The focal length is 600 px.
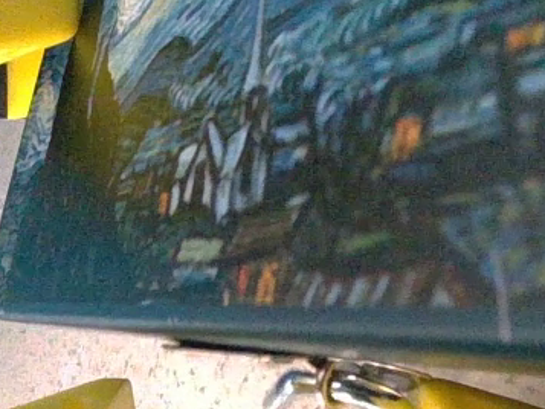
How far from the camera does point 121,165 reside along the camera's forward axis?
0.085 metres

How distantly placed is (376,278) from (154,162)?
42 millimetres

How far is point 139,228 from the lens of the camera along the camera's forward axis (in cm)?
7.5

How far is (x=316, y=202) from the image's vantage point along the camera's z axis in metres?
0.049

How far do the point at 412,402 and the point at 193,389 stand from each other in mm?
115

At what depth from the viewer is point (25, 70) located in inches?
8.57

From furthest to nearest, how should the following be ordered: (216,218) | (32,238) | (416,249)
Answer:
1. (32,238)
2. (216,218)
3. (416,249)

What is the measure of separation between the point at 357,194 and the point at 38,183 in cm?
8.8

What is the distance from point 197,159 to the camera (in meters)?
0.068

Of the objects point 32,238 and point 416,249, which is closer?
point 416,249

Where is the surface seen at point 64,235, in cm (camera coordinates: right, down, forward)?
(-3.4, 0.5, 9.6)

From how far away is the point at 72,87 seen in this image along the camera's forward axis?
0.116 metres

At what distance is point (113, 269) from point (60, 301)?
0.018 meters

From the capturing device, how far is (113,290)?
0.076 metres

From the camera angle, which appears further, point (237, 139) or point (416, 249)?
point (237, 139)

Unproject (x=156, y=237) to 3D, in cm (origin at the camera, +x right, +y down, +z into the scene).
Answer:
(-1.4, 0.4, 7.0)

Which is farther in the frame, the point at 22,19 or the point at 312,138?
the point at 22,19

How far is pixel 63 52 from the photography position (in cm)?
12.8

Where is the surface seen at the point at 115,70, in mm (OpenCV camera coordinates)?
(-26, -22, 99)

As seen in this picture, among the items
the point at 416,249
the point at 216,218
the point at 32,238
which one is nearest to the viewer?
the point at 416,249

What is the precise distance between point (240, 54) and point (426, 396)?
53 millimetres

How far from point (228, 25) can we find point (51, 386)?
0.870 feet

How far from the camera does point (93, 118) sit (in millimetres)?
101
